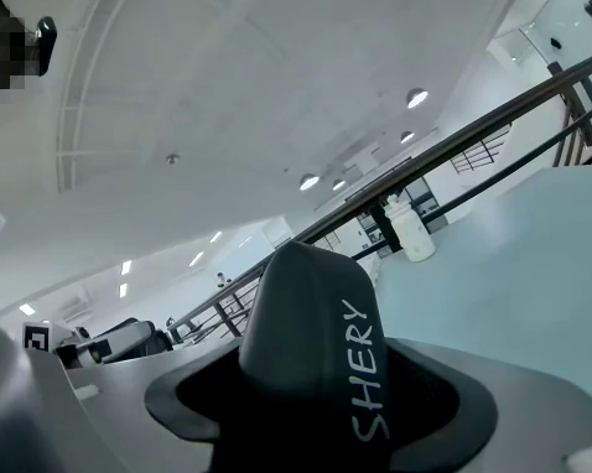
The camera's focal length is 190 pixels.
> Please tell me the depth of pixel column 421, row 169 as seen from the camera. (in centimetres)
61.8 cm.
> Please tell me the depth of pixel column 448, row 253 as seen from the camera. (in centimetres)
39.1 cm.
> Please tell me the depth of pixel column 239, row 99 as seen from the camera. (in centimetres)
270.5 cm.
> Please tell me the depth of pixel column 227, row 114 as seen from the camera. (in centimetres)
280.5 cm.
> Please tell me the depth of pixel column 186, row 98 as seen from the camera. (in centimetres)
215.3 cm.
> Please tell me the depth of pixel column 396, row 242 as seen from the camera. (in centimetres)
73.2 cm.
